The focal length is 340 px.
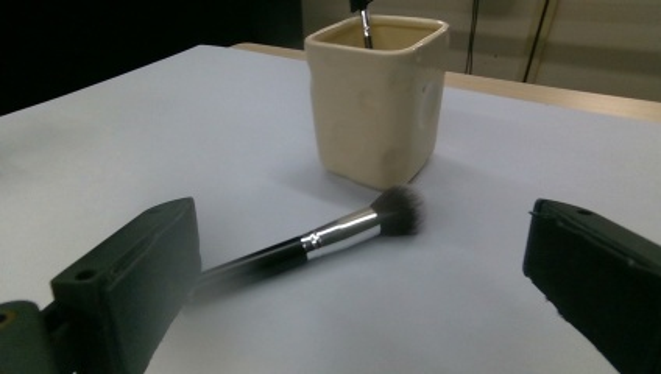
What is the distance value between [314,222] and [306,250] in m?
0.039

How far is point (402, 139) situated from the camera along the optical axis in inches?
9.06

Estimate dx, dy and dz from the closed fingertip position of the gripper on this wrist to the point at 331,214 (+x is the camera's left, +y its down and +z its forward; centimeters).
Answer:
(0.8, 1.4, 13.8)

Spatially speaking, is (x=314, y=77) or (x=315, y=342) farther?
(x=314, y=77)

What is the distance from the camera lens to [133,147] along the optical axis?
353 millimetres

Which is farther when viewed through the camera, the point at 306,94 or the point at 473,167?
the point at 306,94

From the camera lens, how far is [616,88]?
1.174 meters

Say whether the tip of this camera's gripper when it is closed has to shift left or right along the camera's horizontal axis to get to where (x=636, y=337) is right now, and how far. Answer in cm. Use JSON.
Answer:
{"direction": "right", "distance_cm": 4.6}

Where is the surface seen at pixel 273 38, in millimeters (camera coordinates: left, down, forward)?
(214, -561, 1281)

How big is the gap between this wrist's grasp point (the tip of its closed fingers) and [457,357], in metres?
0.106

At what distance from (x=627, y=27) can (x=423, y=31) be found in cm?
126.6

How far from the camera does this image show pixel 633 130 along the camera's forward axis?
0.305 meters

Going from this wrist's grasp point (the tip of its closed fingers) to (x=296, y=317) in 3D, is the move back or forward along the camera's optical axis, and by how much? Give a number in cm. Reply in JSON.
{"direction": "forward", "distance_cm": 7.5}

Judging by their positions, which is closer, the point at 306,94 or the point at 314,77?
the point at 314,77

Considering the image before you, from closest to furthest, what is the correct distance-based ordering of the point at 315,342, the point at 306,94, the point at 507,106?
1. the point at 315,342
2. the point at 507,106
3. the point at 306,94

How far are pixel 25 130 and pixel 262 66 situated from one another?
31.1cm

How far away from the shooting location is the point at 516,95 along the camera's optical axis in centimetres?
42.0

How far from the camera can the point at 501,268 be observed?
0.200 metres

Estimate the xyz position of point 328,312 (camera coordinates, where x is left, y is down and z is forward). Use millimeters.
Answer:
(1, 71, 189)

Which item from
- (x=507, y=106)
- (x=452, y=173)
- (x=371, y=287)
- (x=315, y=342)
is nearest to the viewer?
(x=315, y=342)

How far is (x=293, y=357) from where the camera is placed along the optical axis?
0.170m

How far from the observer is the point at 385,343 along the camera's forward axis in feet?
0.564

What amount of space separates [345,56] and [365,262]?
0.422 ft

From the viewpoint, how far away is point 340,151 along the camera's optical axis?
0.849 feet

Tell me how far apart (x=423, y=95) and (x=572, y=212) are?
0.162 m

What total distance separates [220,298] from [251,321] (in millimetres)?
27

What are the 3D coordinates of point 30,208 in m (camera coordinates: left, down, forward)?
(0.256, 0.019, 0.287)
